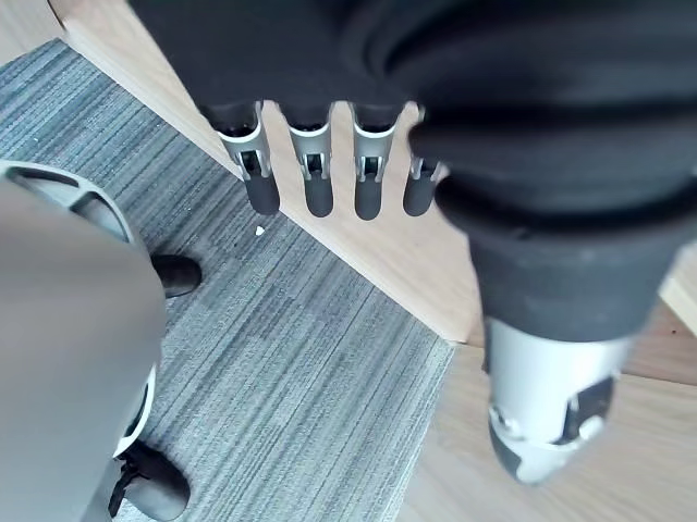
How far from the camera would you say the surface at (x=49, y=112) is, in inches? Return JSON. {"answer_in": 19.3}
Estimate depth: the surface at (x=618, y=257). Answer in inches. Return JSON. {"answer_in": 1.8}
In this image, is the surface at (x=612, y=408) over 22 inches away from the camera? Return JSON. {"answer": false}
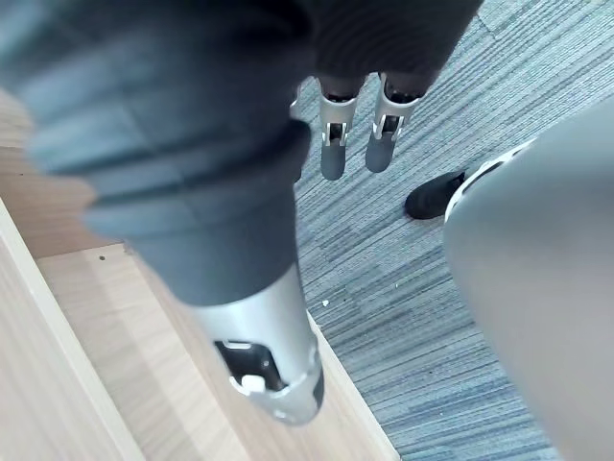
How far from the camera would you say the surface at (x=453, y=170) is, in inches? Return JSON. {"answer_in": 21.1}
Estimate depth: the surface at (x=546, y=104). Answer in inches. Return JSON. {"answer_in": 18.3}
In this image, is the surface at (x=570, y=437) over 10 inches away from the camera? Return JSON. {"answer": false}
